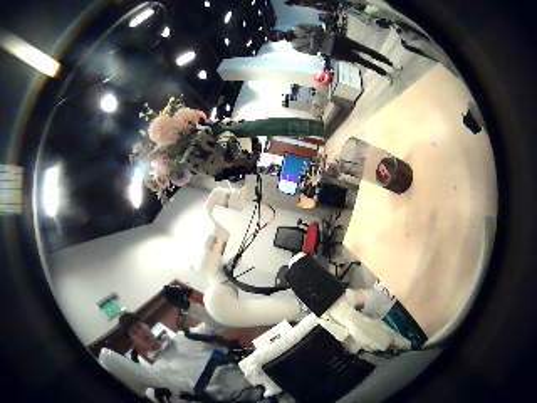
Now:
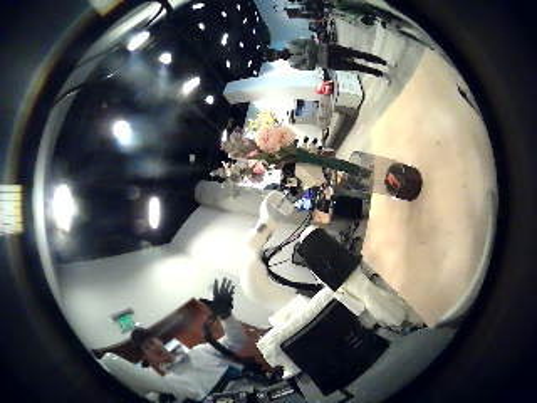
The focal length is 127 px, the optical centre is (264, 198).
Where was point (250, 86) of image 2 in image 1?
[247, 66]
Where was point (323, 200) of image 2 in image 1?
[308, 186]
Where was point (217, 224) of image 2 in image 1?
[201, 204]
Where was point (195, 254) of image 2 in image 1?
[179, 234]
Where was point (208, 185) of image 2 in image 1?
hidden
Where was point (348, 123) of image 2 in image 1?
[342, 114]
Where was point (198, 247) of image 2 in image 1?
[182, 228]
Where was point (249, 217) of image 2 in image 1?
hidden
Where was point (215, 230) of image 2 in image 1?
[199, 211]
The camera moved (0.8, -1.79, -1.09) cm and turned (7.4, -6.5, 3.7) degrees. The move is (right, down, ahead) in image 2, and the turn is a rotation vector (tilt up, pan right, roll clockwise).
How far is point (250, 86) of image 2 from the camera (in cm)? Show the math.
In image 1: (247, 66)
Lens distortion: too large to triangulate
Depth ≈ 314.8 cm
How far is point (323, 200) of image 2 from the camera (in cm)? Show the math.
In image 1: (308, 186)
Lens distortion: small
With the camera's turn undone = (308, 186) rotated by (-7.4, 6.5, -3.7) degrees = (324, 199)
Parallax in x = 324 − 323 = 1 px, too small to triangulate
Depth ≈ 139.2 cm
